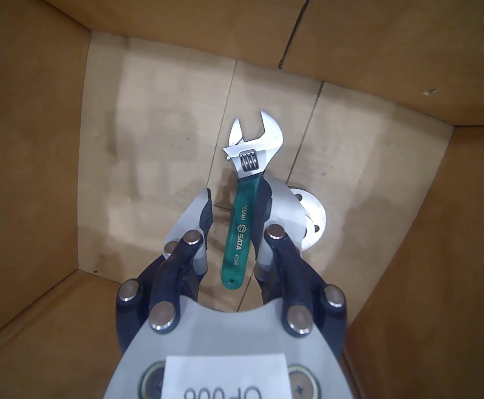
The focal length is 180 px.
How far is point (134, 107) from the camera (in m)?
0.140
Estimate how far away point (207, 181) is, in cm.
15.0
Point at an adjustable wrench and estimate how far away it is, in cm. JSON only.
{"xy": [242, 212], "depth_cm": 13.7}
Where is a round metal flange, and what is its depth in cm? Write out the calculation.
Location: (314, 220)
Opposite edges: (305, 190), (316, 242)
Size in the image = sqrt((316 - 305)^2 + (242 - 190)^2) = 53 px
Actual size: about 4.3 cm
Distance from the camera = focal length * actual size / size in the image = 180 * 4.3 / 53 = 14.6 cm
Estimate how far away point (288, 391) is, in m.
0.043
